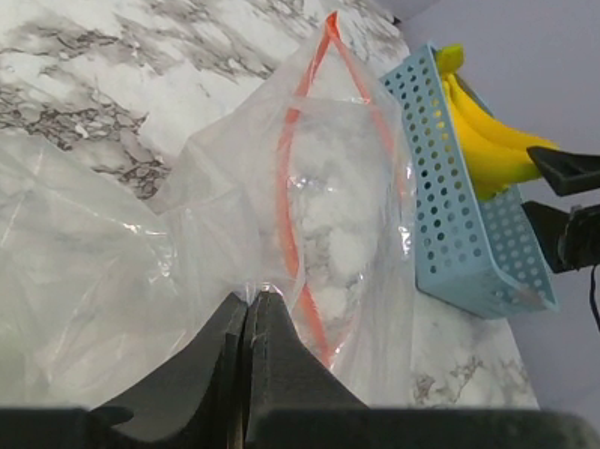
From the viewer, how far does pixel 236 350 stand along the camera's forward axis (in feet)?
0.344

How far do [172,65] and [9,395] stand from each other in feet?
0.847

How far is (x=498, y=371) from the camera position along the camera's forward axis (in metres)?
0.704

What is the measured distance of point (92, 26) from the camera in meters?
0.355

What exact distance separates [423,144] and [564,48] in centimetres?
34.2

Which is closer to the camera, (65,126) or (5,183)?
(5,183)

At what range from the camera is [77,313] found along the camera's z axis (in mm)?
249

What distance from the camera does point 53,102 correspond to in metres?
0.307

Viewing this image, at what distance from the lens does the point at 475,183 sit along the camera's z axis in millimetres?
668

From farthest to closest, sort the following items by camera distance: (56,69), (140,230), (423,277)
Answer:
(423,277)
(56,69)
(140,230)

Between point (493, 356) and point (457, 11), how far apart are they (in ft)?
1.741

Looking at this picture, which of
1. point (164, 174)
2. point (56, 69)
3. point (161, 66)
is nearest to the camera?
point (56, 69)

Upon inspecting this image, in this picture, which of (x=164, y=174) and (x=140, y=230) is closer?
(x=140, y=230)

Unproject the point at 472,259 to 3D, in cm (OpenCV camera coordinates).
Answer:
(16.3, 3.3, 56.2)

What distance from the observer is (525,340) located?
2.722 ft

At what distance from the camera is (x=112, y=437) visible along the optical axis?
0.037 m

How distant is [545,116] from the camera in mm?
836

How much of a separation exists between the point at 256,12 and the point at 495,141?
0.298 meters

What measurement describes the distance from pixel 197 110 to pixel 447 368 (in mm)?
358

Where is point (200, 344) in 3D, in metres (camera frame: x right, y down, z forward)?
(-0.018, 0.021, 0.104)

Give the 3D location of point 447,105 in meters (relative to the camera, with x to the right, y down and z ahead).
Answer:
(0.155, -0.125, 0.628)

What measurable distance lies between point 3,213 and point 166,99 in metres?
0.166

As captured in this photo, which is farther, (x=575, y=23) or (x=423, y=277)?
(x=575, y=23)
